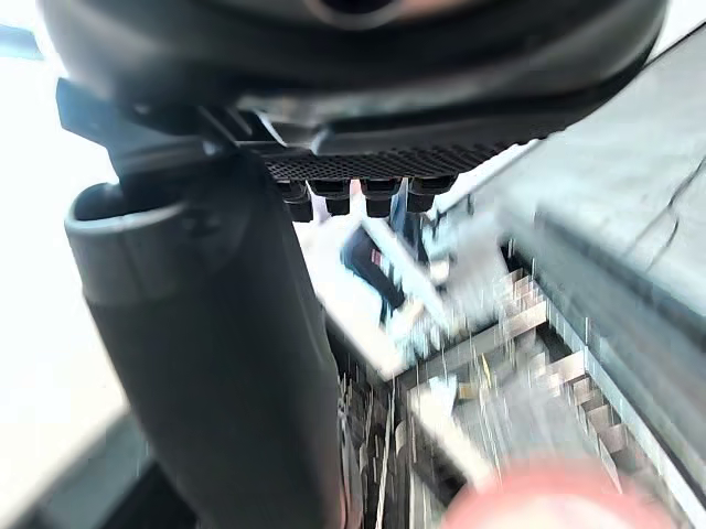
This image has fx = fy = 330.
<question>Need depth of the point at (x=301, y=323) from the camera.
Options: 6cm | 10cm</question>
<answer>6cm</answer>
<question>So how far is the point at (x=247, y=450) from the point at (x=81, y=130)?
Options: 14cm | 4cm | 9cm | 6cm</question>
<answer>6cm</answer>
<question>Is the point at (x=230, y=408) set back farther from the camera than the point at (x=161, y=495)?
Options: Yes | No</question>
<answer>No</answer>
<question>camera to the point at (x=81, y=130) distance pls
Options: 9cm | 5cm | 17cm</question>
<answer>5cm</answer>
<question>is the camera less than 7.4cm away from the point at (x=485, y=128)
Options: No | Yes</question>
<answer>Yes</answer>
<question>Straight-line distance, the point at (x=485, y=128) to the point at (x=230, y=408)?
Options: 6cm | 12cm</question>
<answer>6cm</answer>
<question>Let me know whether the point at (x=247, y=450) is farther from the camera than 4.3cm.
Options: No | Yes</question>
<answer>Yes</answer>
